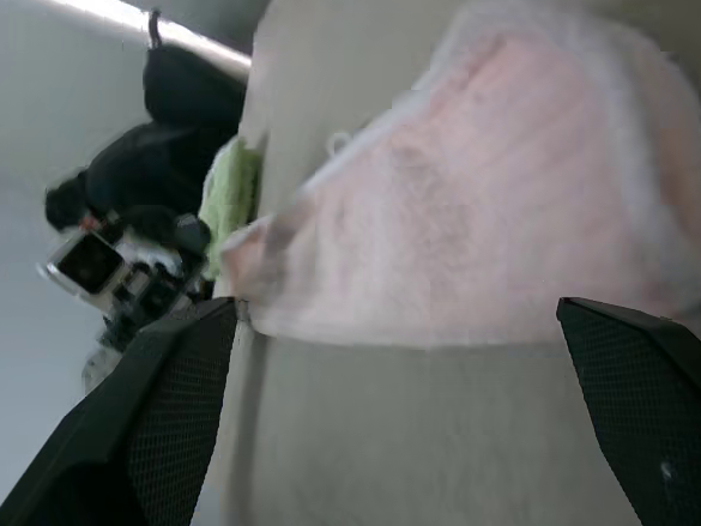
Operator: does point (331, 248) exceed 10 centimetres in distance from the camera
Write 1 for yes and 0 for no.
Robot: 1
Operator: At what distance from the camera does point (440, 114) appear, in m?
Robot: approximately 0.197 metres
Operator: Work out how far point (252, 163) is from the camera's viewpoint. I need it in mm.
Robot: approximately 632 millimetres
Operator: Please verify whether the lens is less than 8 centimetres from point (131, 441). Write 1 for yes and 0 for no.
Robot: 1
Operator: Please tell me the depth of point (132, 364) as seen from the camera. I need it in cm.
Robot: approximately 6.8 centimetres
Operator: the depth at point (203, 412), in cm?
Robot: approximately 7.9 centimetres
